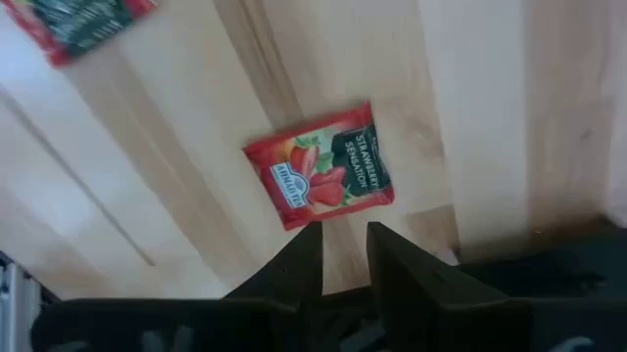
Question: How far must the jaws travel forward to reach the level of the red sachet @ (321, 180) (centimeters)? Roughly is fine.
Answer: around 8 cm

